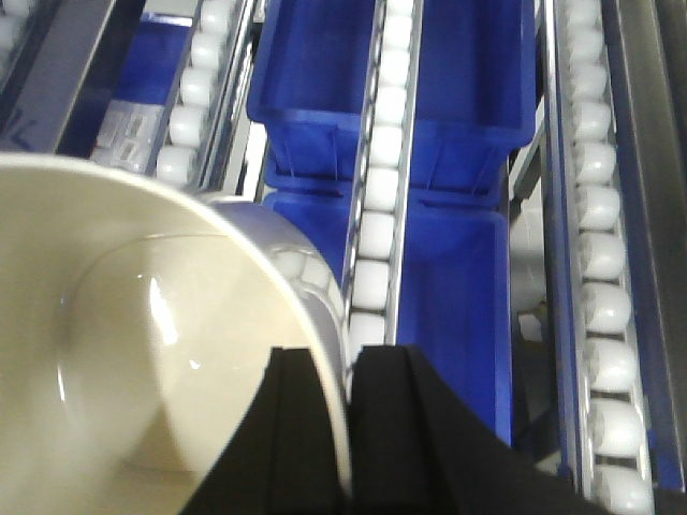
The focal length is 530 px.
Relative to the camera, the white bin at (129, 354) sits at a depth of 0.17 metres.
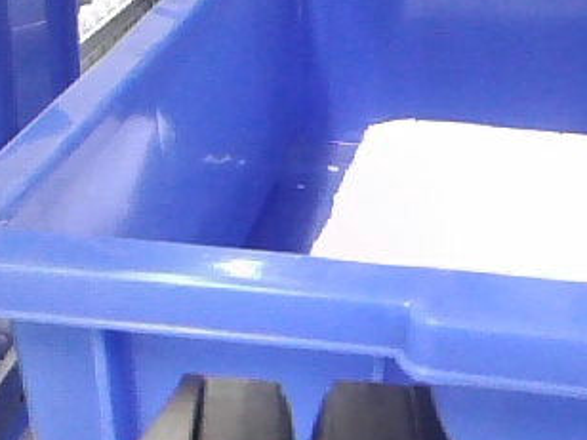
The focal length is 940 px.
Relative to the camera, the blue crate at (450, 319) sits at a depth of 0.19 metres.
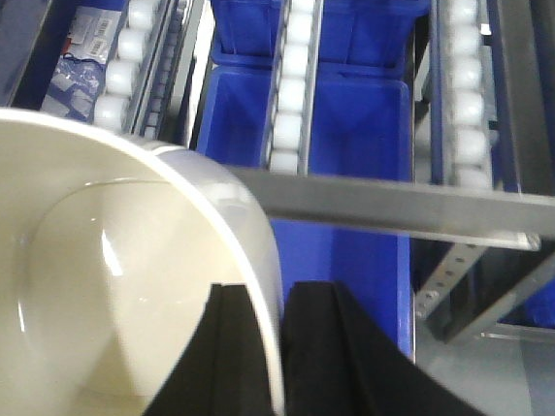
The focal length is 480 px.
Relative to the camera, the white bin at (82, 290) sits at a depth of 0.17 metres.
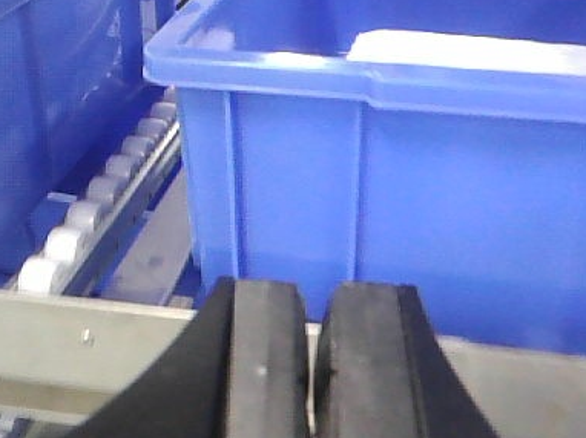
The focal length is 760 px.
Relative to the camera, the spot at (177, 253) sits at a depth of 0.48 metres.
